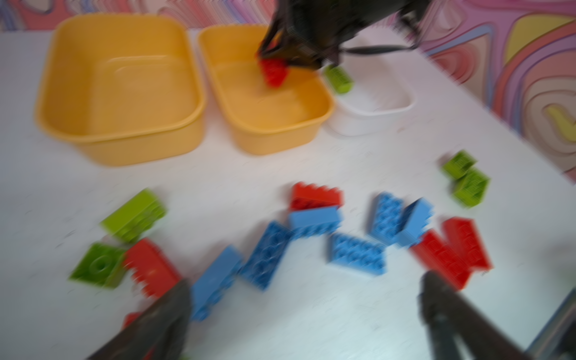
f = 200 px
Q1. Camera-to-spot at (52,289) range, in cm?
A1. The camera is 18.9 cm from the spot at (52,289).

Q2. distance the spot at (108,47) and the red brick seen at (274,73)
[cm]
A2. Roughly 28.1 cm in a straight line.

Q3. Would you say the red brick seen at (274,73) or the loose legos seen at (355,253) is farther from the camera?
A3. The red brick, it's more distant.

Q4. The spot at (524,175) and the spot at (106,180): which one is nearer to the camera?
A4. The spot at (106,180) is in front.

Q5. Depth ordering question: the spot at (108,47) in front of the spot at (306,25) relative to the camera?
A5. Nope

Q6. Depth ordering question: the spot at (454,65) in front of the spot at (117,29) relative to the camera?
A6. Nope

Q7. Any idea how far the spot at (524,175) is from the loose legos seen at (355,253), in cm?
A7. Straight line: 44.1 cm.

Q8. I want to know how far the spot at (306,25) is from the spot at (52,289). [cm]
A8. Around 35.9 cm, point to point.

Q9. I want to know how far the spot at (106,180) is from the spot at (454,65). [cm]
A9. 87.6 cm or so.

